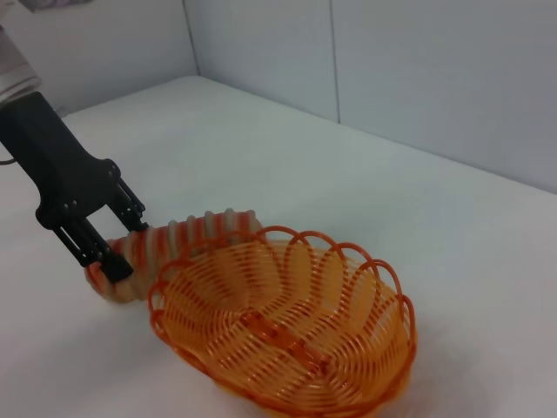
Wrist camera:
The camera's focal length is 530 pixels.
Q: Could you figure out which of the surface at column 258, row 74 and the surface at column 516, row 184 is farther away? Reply in plain English.
A: The surface at column 258, row 74 is the farther one.
Q: Quick one: the pale wall @ column 418, row 70 or the surface at column 439, row 266, which is farther out from the camera? Reply in plain English.
A: The pale wall @ column 418, row 70 lies farther out.
Q: Please tell me the depth of the surface at column 230, row 133 as seen from the camera. Round it. Reply in plain English.
A: The surface at column 230, row 133 sits about 71 centimetres away.
Q: The surface at column 386, row 378 and the surface at column 177, row 379: how much farther off is the second one? Round it. Reply in plain English.
A: The surface at column 177, row 379 is 6 centimetres farther back.
Q: the camera and the surface at column 50, row 369 more than 80 centimetres apart? Write 1 for yes and 0 for no.
A: 0
Q: How far is the surface at column 516, row 184 away from the pale wall @ column 418, row 70? Round it. Reply in plain English.
A: roughly 15 centimetres
